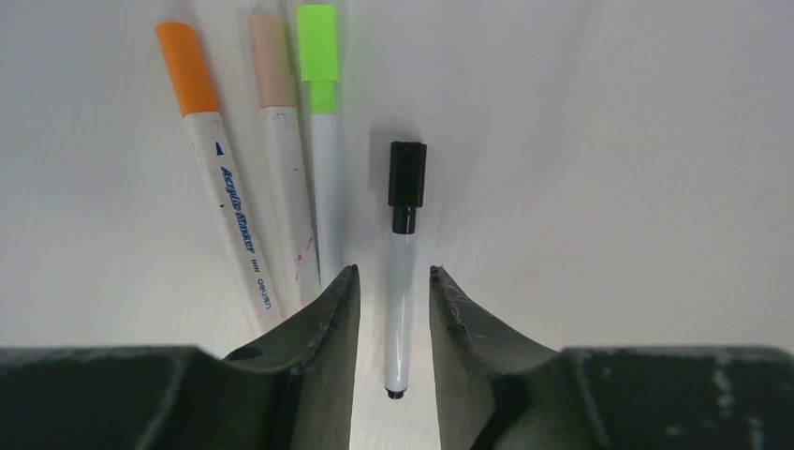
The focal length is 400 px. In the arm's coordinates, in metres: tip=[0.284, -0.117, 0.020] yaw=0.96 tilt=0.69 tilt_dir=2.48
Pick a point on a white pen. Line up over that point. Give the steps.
White pen: at (409, 152)
Going straight down, the gripper lands at: (393, 264)
Gap right in the image ≈ 0.006 m
Gap up in the image ≈ 0.044 m
Image right, in the arm's axes = (cos(yaw), sin(yaw)) = (cos(0.96), sin(0.96)) = (0.574, 0.819)
Image up, in the arm's axes = (-sin(yaw), cos(yaw)) = (-0.819, 0.574)
Move = gap right × image right + gap up × image up = 0.006 × (0.574, 0.819) + 0.044 × (-0.819, 0.574) = (-0.033, 0.030) m
Target = tip + move = (0.284, -0.117) + (-0.033, 0.030) = (0.251, -0.087) m
Length of the move = √((-0.033)² + 0.030²) = 0.045 m
Lined up before the move (within 0.02 m)? 0.045 ≥ 0.02, so no
